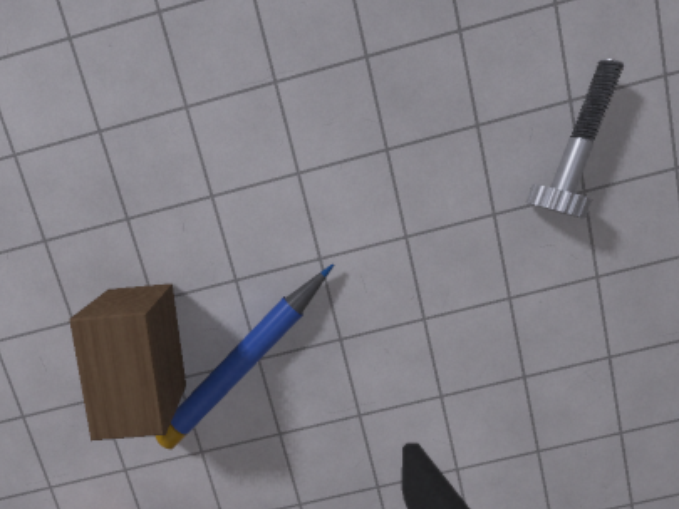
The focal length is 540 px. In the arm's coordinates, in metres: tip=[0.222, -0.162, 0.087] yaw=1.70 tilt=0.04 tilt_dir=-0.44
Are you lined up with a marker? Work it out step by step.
Marker: at (240, 360)
Going straight down, the gripper lands at: (236, 322)
Offset right in the image ≈ 0.002 m
Offset up in the image ≈ -0.014 m
Image right, in the arm's axes = (cos(yaw), sin(yaw)) = (cos(1.70), sin(1.70)) = (-0.129, 0.992)
Image up, in the arm's axes = (-sin(yaw), cos(yaw)) = (-0.992, -0.129)
Move = offset right × image right + offset up × image up = 0.002 × (-0.129, 0.992) + (-0.014) × (-0.992, -0.129) = (0.014, 0.004) m
Target = tip + move = (0.222, -0.162) + (0.014, 0.004) = (0.236, -0.158) m
Length of the move = √(0.014² + 0.004²) = 0.015 m
Lined up (within 0.02 m)? 0.015 < 0.02, so yes
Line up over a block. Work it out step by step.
Block: at (129, 362)
Going straight down, the gripper lands at: (236, 322)
Offset right in the image ≈ -0.037 m
Offset up in the image ≈ 0.000 m
Image right, in the arm's axes = (cos(yaw), sin(yaw)) = (cos(1.70), sin(1.70)) = (-0.129, 0.992)
Image up, in the arm's axes = (-sin(yaw), cos(yaw)) = (-0.992, -0.129)
Move = offset right × image right + offset up × image up = -0.037 × (-0.129, 0.992) + 0.000 × (-0.992, -0.129) = (0.005, -0.037) m
Target = tip + move = (0.222, -0.162) + (0.005, -0.037) = (0.227, -0.199) m
Length of the move = √(0.005² + (-0.037)²) = 0.037 m
Lined up before moving (within 0.02 m)? 0.037 ≥ 0.02, so no
